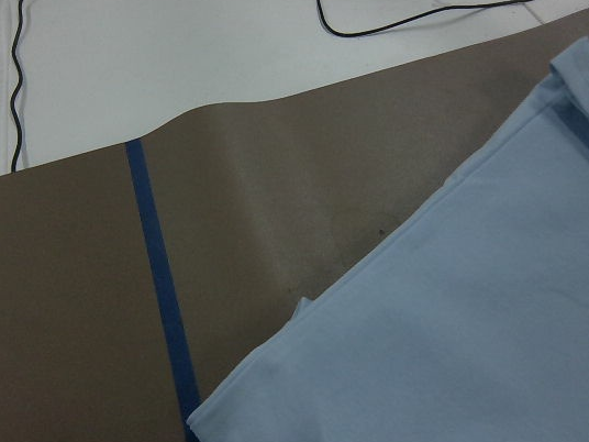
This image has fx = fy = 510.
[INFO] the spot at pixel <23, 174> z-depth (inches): 12.2
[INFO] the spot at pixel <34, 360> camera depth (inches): 9.8
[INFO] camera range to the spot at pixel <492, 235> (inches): 10.5
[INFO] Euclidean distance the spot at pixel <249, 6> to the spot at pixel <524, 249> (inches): 16.6
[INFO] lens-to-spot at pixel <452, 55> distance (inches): 13.9
